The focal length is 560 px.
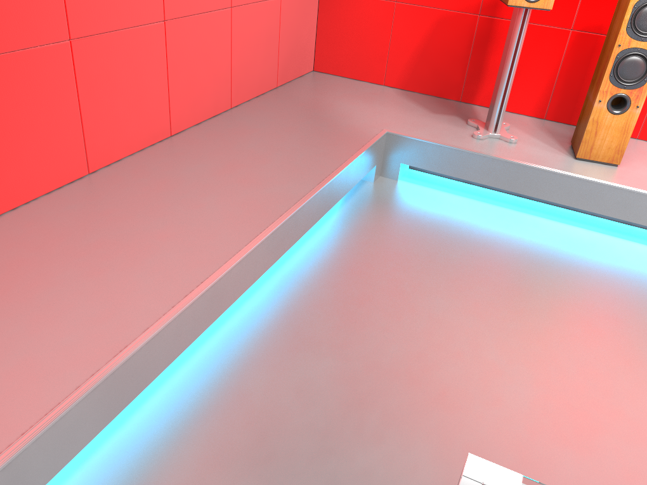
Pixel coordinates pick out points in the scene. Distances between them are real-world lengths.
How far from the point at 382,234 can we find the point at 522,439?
111 cm

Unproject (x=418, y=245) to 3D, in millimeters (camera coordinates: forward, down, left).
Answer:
(2425, 11, -409)

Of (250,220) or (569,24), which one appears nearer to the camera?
(250,220)

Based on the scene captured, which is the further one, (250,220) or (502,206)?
(502,206)

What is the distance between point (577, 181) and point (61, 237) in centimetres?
217

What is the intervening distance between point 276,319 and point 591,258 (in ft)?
4.73

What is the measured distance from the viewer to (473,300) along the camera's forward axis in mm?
2110

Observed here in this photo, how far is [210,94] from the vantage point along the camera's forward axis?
2.76 m

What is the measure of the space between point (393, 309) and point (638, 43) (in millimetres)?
1633

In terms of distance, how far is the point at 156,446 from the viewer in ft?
4.74

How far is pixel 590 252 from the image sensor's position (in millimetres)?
2499

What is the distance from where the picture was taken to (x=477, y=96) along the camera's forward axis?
11.1 feet

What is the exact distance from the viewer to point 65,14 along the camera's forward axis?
1.86m

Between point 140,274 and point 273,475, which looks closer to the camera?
point 273,475

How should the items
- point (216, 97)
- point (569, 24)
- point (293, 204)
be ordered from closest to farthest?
point (293, 204), point (216, 97), point (569, 24)

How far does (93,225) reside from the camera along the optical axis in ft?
6.10

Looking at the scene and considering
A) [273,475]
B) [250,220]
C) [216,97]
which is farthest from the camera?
[216,97]

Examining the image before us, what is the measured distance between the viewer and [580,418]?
5.43 ft

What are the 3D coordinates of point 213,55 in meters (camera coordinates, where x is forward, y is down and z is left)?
(2.68, -0.89, 0.52)

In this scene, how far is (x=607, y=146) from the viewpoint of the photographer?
269 cm

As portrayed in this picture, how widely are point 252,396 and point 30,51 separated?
1288 mm

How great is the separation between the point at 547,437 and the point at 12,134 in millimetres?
1876

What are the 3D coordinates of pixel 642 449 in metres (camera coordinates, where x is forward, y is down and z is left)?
(1.57, 0.58, -0.89)
